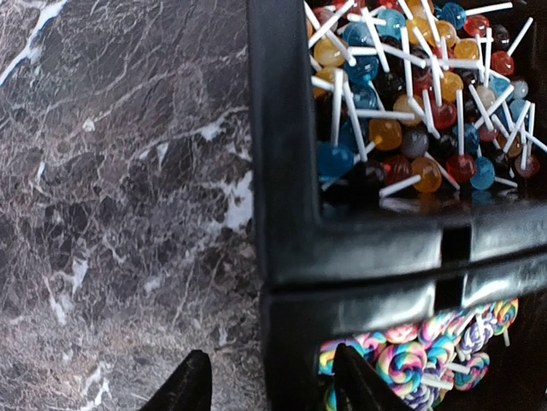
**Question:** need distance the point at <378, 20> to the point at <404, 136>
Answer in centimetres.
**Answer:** 5.2 centimetres

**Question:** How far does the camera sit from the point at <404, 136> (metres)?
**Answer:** 0.108 metres

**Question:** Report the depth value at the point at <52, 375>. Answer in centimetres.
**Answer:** 12.7 centimetres

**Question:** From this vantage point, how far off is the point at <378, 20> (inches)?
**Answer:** 4.0 inches

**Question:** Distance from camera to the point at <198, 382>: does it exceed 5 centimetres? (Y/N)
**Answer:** Y

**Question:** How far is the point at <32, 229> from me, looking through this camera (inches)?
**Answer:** 4.8 inches

